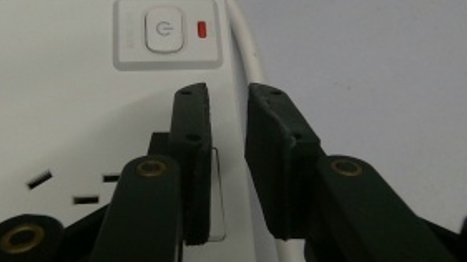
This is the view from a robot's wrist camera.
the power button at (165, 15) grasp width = 13 millimetres
